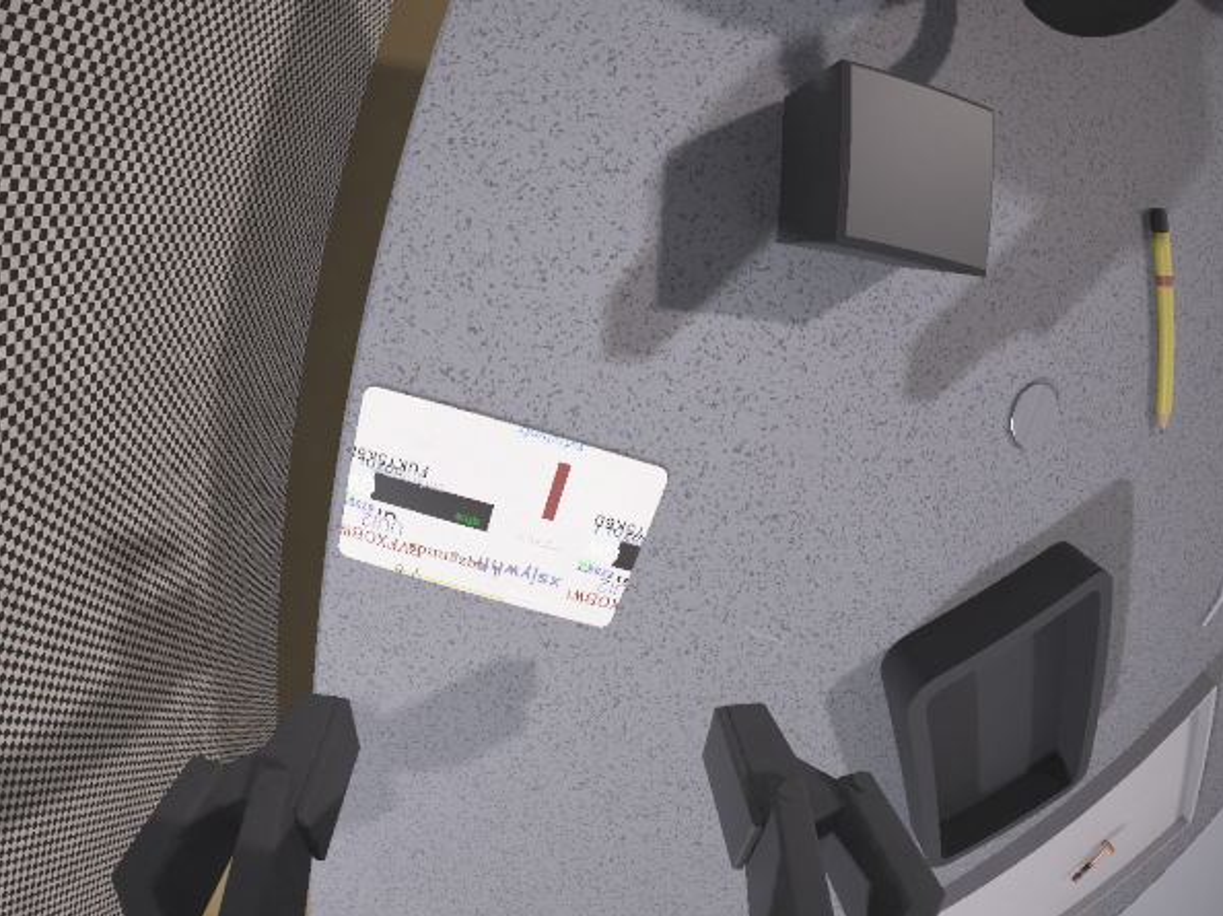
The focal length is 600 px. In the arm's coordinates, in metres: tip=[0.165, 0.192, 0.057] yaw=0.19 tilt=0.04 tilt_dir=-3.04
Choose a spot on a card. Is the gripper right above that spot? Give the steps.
Card: at (495, 507)
Going straight down, the gripper lands at: (544, 581)
Error right in the image ≈ -0.015 m
Error up in the image ≈ 0.024 m
Image right, in the arm's axes = (cos(yaw), sin(yaw)) = (cos(0.19), sin(0.19)) = (0.982, 0.189)
Image up, in the arm's axes = (-sin(yaw), cos(yaw)) = (-0.189, 0.982)
Move = error right × image right + error up × image up = -0.015 × (0.982, 0.189) + 0.024 × (-0.189, 0.982) = (-0.019, 0.021) m
Target = tip + move = (0.165, 0.192) + (-0.019, 0.021) = (0.146, 0.213) m
Length of the move = √((-0.019)² + 0.021²) = 0.028 m
Lined up (within 0.02 m)? 0.028 ≥ 0.02, so no
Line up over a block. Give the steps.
Block: at (886, 171)
Going straight down, the gripper lands at: (544, 581)
Error right in the image ≈ 0.066 m
Error up in the image ≈ 0.117 m
Image right, in the arm's axes = (cos(yaw), sin(yaw)) = (cos(0.19), sin(0.19)) = (0.982, 0.189)
Image up, in the arm's axes = (-sin(yaw), cos(yaw)) = (-0.189, 0.982)
Move = error right × image right + error up × image up = 0.066 × (0.982, 0.189) + 0.117 × (-0.189, 0.982) = (0.043, 0.127) m
Target = tip + move = (0.165, 0.192) + (0.043, 0.127) = (0.208, 0.319) m
Length of the move = √(0.043² + 0.127²) = 0.134 m
Lined up before moving (within 0.02 m)? 0.134 ≥ 0.02, so no
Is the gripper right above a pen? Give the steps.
Pen: at (1164, 313)
Going straight down, the gripper lands at: (544, 581)
Error right in the image ≈ 0.219 m
Error up in the image ≈ 0.110 m
Image right, in the arm's axes = (cos(yaw), sin(yaw)) = (cos(0.19), sin(0.19)) = (0.982, 0.189)
Image up, in the arm's axes = (-sin(yaw), cos(yaw)) = (-0.189, 0.982)
Move = error right × image right + error up × image up = 0.219 × (0.982, 0.189) + 0.110 × (-0.189, 0.982) = (0.194, 0.149) m
Target = tip + move = (0.165, 0.192) + (0.194, 0.149) = (0.359, 0.341) m
Length of the move = √(0.194² + 0.149²) = 0.245 m
Lined up (within 0.02 m)? 0.245 ≥ 0.02, so no
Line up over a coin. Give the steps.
Coin: at (1032, 416)
Going straight down, the gripper lands at: (544, 581)
Error right in the image ≈ 0.155 m
Error up in the image ≈ 0.063 m
Image right, in the arm's axes = (cos(yaw), sin(yaw)) = (cos(0.19), sin(0.19)) = (0.982, 0.189)
Image up, in the arm's axes = (-sin(yaw), cos(yaw)) = (-0.189, 0.982)
Move = error right × image right + error up × image up = 0.155 × (0.982, 0.189) + 0.063 × (-0.189, 0.982) = (0.140, 0.091) m
Target = tip + move = (0.165, 0.192) + (0.140, 0.091) = (0.305, 0.283) m
Length of the move = √(0.140² + 0.091²) = 0.167 m
Lined up before moving (within 0.02 m)? 0.167 ≥ 0.02, so no
